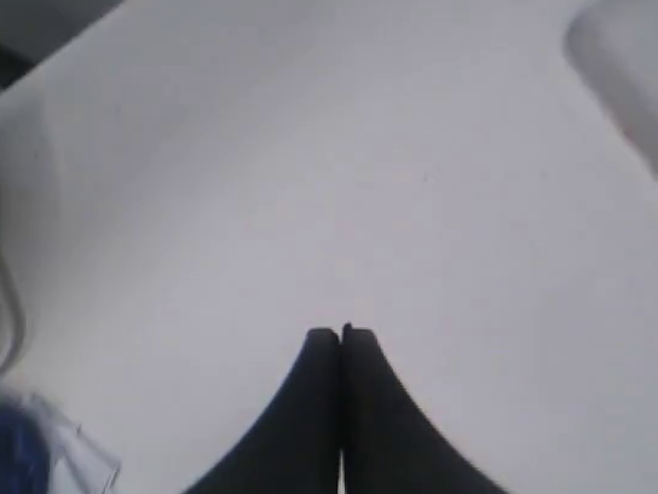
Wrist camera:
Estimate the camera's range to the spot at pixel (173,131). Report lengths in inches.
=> Depth: 19.2 inches.
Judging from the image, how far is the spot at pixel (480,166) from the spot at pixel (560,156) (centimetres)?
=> Roughly 4.5 centimetres.
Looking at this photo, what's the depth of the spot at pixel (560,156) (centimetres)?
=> The spot at pixel (560,156) sits about 34.0 centimetres away.
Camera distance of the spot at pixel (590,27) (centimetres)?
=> Somewhere near 35.0 centimetres.
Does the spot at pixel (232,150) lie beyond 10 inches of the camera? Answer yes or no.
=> yes
